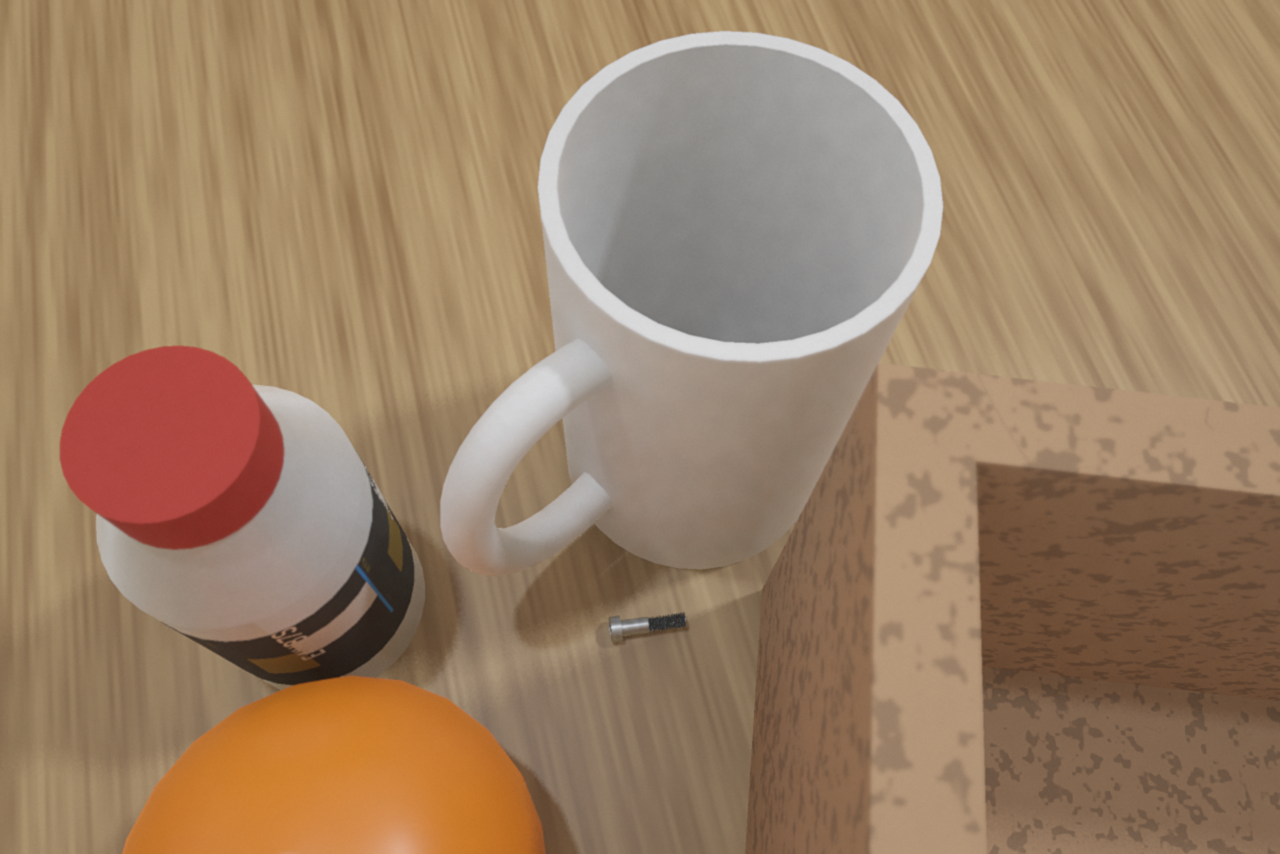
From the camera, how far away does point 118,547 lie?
16.8 centimetres

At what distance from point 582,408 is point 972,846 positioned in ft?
0.359

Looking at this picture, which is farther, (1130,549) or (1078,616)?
(1078,616)

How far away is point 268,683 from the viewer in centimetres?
23.7

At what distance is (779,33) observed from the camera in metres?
0.327

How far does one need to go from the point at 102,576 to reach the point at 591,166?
16.1 cm

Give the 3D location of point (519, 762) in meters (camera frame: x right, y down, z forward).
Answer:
(-0.028, 0.077, 0.232)

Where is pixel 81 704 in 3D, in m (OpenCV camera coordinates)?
(-0.130, 0.065, 0.235)

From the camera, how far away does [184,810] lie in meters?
0.166

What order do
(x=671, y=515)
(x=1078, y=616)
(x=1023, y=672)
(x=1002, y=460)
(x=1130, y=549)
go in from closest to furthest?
(x=1002, y=460)
(x=1130, y=549)
(x=1078, y=616)
(x=671, y=515)
(x=1023, y=672)

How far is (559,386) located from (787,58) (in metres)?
0.072

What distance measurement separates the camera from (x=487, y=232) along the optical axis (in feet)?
0.958

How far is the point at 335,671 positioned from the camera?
219mm

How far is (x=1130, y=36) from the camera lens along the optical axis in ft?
1.083

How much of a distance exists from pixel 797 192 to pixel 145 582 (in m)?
0.142

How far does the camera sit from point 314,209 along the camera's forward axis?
29.4cm

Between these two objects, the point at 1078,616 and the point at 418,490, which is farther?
the point at 418,490
